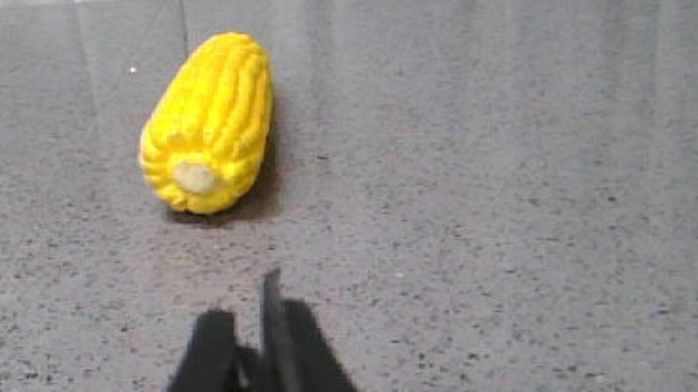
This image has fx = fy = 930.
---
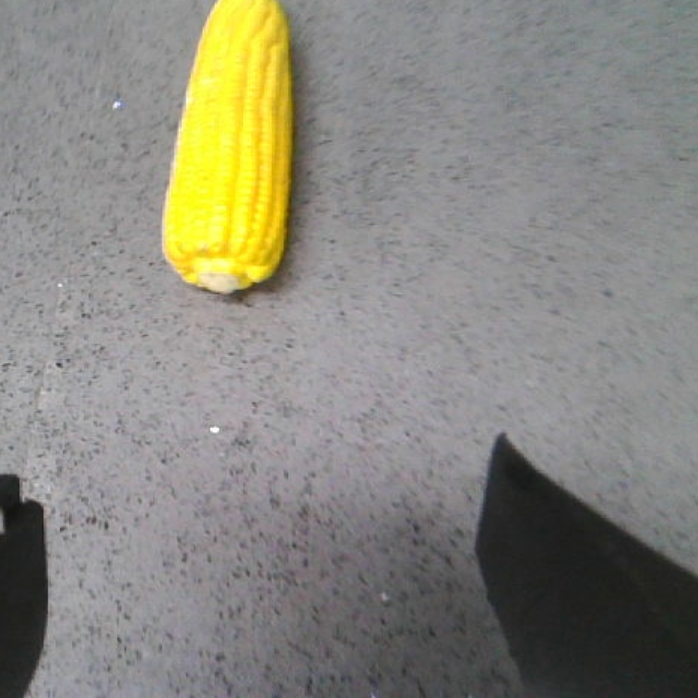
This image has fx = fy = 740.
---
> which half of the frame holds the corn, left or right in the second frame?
Left
